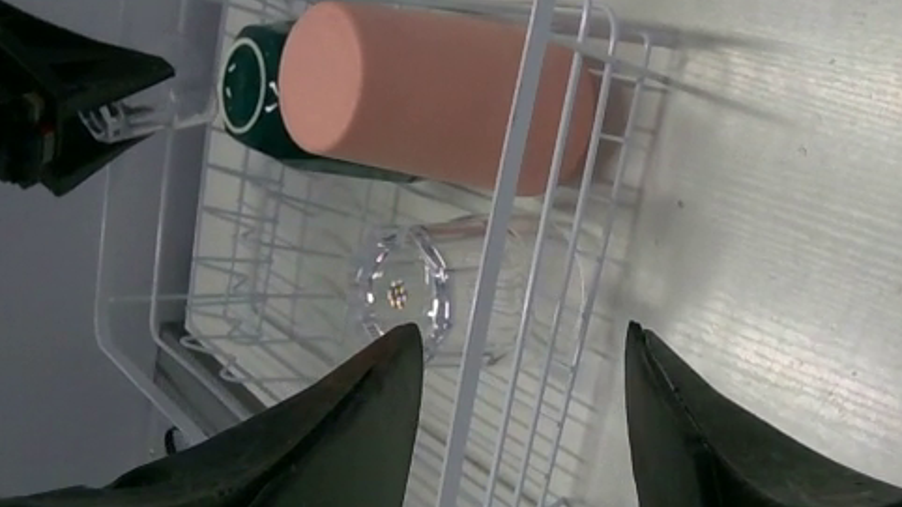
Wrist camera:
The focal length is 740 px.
Question: How far from the tips of my gripper is the salmon-pink tumbler?
Answer: Approx. 6.5 in

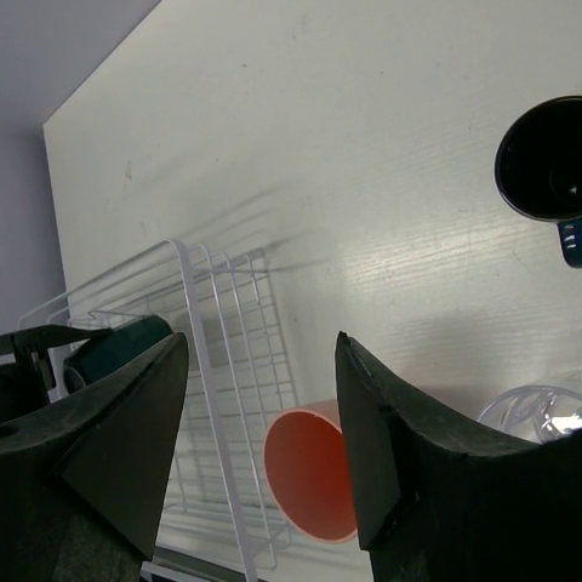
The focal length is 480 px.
Question: How far from the tips of my gripper is the salmon-pink tumbler?
Answer: Approx. 8.9 in

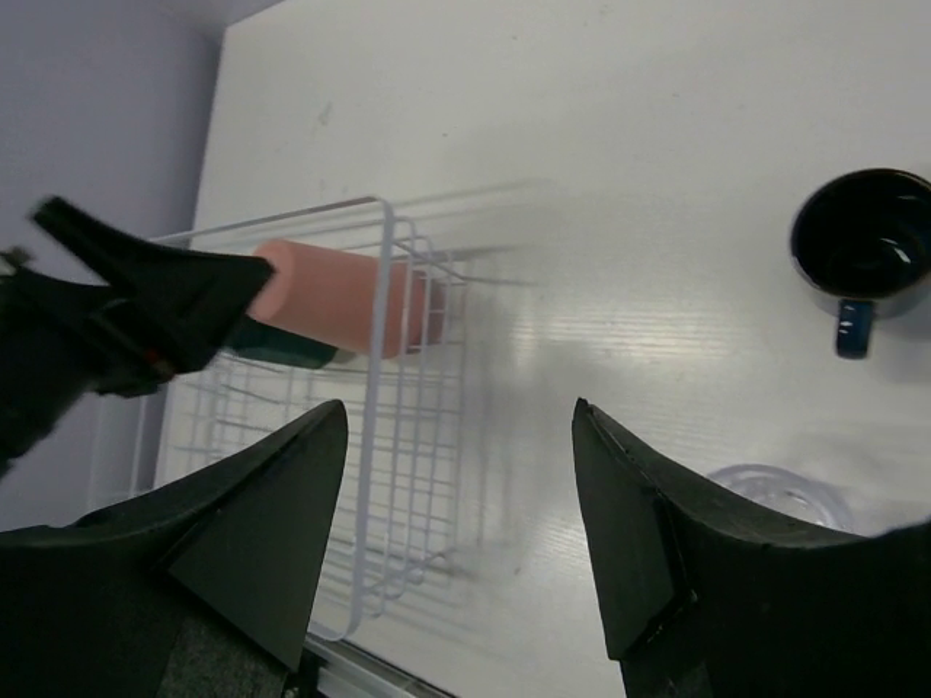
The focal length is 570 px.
Question: How far from the tips of my gripper is the dish rack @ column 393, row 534?
Answer: Approx. 15.4 in

